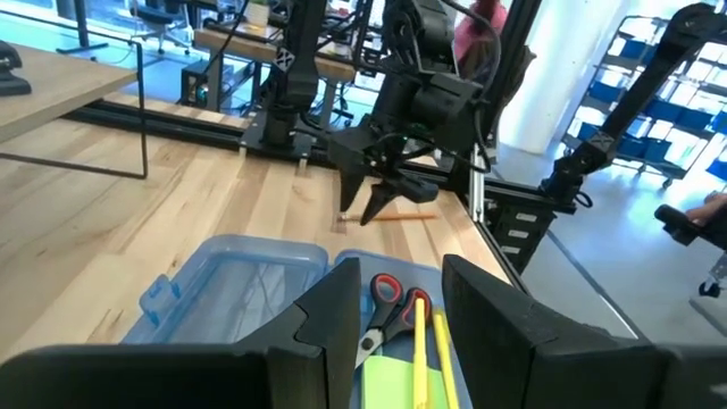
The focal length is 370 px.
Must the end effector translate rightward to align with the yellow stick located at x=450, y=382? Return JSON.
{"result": true}
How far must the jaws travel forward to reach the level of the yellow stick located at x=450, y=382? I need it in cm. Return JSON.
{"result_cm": 15.8}
